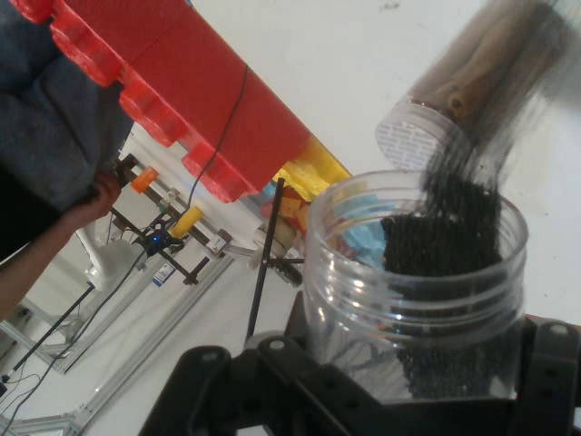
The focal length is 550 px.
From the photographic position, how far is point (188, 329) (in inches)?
101.08

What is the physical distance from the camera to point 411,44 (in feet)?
1.472

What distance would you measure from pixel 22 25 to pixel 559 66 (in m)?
0.924

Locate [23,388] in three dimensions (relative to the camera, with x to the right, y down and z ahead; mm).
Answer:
(-1704, 1083, 3490)

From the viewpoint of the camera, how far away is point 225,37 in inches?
26.66

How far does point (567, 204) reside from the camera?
0.474 meters

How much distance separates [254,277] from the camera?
237.4 centimetres

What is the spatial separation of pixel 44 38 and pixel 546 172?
0.905m

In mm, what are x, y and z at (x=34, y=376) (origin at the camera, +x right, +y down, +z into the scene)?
(-1638, 1014, 3509)

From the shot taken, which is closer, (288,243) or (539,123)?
(539,123)

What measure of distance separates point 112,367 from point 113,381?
0.256 metres

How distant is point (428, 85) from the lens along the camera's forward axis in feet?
1.078

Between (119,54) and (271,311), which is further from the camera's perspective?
(271,311)

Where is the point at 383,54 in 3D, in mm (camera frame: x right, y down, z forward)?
(78, -143, 484)

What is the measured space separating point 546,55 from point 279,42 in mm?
322

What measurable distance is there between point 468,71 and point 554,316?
1.461 feet

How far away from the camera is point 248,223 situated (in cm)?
156.1

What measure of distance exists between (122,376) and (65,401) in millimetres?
633

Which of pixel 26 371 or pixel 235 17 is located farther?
pixel 26 371

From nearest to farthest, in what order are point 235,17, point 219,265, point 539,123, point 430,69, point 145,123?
point 430,69, point 539,123, point 235,17, point 145,123, point 219,265

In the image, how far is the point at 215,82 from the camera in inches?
36.14

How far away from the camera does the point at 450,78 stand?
32.6cm

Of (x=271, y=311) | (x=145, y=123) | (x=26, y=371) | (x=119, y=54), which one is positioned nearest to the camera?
(x=119, y=54)
